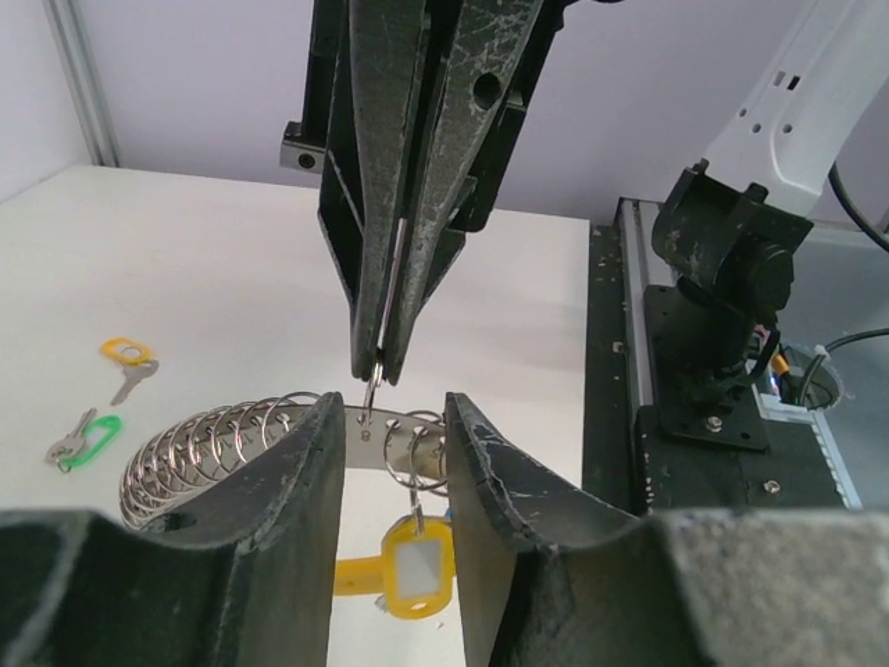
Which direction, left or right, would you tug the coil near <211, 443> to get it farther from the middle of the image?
left

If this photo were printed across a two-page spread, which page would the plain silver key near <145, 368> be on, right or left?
left

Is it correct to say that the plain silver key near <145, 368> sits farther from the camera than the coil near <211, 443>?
yes

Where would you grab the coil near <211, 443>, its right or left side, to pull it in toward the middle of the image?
right

